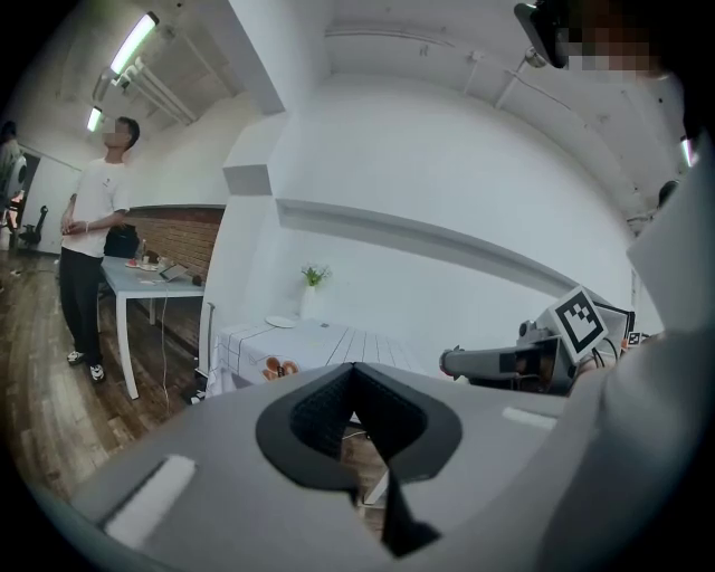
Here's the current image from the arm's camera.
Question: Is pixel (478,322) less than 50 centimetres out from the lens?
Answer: no

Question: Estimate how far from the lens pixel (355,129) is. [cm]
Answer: about 98.4 centimetres

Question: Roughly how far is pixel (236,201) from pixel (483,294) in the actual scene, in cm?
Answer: about 192.0 centimetres

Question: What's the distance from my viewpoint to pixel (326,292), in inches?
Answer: about 44.1 inches

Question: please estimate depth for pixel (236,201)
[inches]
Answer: about 39.9 inches

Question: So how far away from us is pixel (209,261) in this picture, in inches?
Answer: about 49.6 inches

